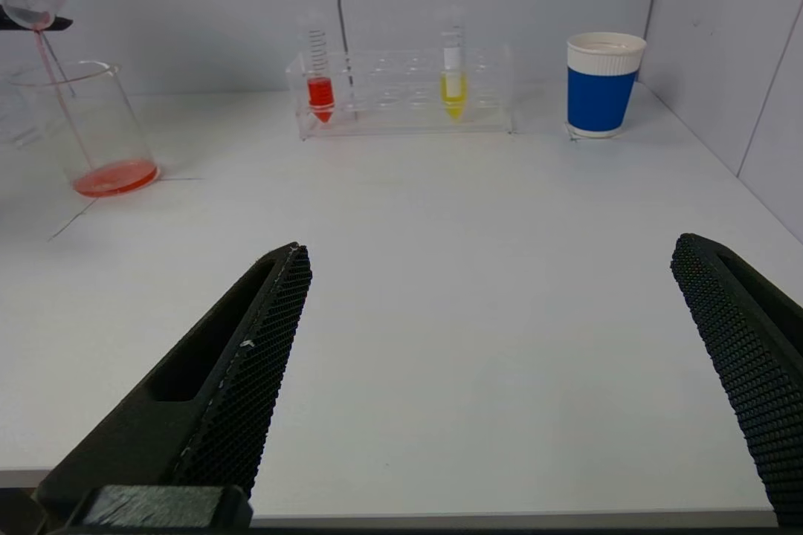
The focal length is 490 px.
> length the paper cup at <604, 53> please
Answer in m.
In real life, the paper cup at <604, 53> is about 0.110 meters long.
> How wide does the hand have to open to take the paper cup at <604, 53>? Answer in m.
To grasp the paper cup at <604, 53>, the gripper must open about 0.062 meters.
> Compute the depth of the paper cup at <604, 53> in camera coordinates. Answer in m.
The paper cup at <604, 53> sits 0.455 meters from the camera.
